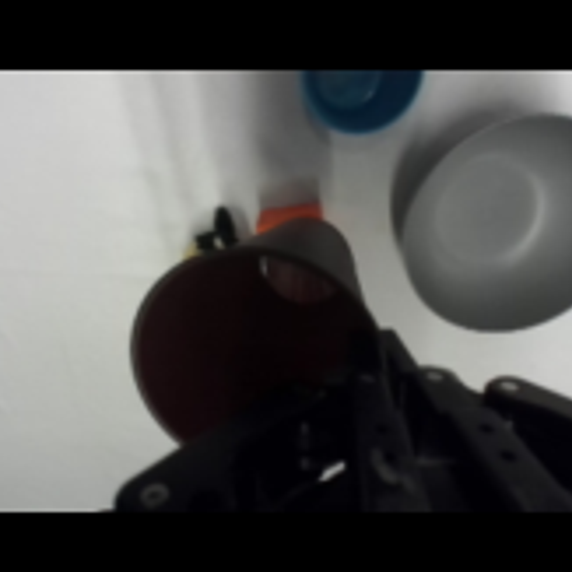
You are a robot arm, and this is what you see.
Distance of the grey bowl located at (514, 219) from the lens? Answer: 37.2 cm.
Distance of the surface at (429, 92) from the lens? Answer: 34.3 cm.
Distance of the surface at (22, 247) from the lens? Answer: 40.7 cm.
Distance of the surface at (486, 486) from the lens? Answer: 7.9 cm.
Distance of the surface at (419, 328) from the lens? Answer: 42.1 cm.
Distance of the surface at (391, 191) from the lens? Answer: 37.3 cm.
